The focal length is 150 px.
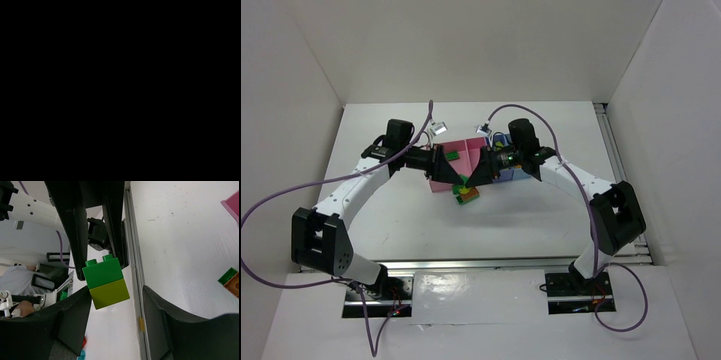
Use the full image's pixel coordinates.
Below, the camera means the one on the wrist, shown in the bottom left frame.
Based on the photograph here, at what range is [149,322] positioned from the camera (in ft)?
0.365

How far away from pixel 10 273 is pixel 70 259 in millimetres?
1550

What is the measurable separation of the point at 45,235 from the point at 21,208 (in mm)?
2309

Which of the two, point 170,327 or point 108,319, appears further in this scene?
point 108,319

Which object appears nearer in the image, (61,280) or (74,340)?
(74,340)

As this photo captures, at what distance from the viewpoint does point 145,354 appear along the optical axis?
0.361m

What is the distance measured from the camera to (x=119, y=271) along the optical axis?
4.98 inches

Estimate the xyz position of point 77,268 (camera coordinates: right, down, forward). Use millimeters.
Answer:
(-41, -1, 132)

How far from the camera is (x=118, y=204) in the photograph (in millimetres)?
118

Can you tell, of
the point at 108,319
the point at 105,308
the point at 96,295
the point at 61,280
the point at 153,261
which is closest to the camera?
the point at 96,295

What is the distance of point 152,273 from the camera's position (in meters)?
0.402

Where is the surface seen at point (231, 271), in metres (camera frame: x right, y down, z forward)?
(0.178, 0.003, 0.237)

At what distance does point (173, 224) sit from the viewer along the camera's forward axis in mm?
382

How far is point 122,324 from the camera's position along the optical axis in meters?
0.444

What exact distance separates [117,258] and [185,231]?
283 mm

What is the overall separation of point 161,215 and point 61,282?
2.257m

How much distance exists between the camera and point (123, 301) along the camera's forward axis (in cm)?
46.5

